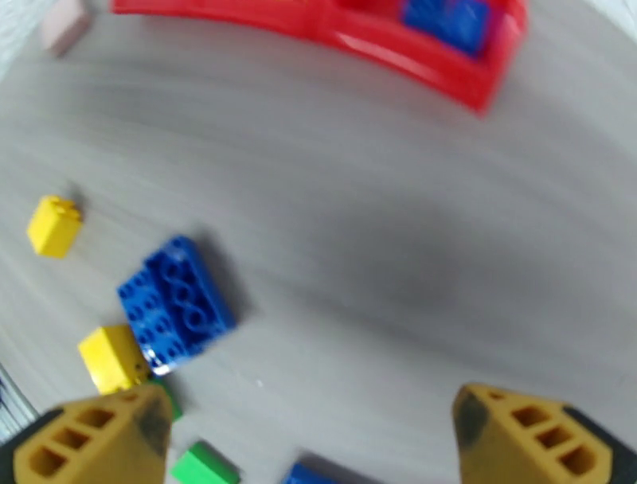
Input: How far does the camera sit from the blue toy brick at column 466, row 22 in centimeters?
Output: Around 18.2 centimetres.
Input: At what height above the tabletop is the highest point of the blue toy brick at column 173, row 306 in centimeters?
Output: Around 2.2 centimetres.
